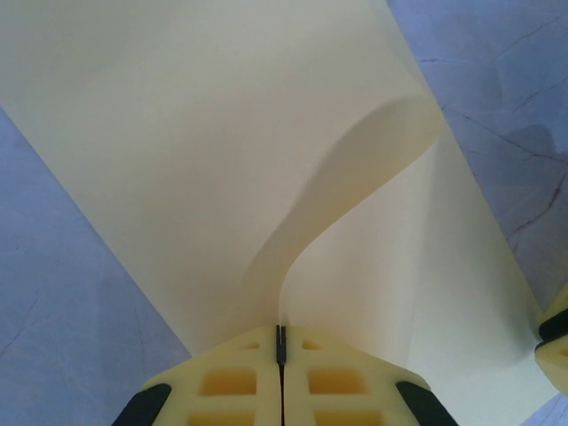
Input: Would the point at (x=524, y=276) be farther from the viewpoint than the point at (x=209, y=170)? True or false?
Output: true
Input: What's the z-distance of the point at (x=541, y=155) from the camera? (Unit: centimeters)
Output: 11
Input: depth of the point at (x=218, y=388)
(Unit: centimeters)
Output: 7
Input: Which is closer to where the photo was taken from, the point at (x=505, y=203) or the point at (x=173, y=73)?
Output: point at (x=173, y=73)
Input: What distance separates the point at (x=85, y=358) from the camera? (Unit: centimeters)
Output: 9
Input: How far do you reckon the point at (x=209, y=170) is from the point at (x=505, y=203)? (Unit: centimeters)
Output: 9
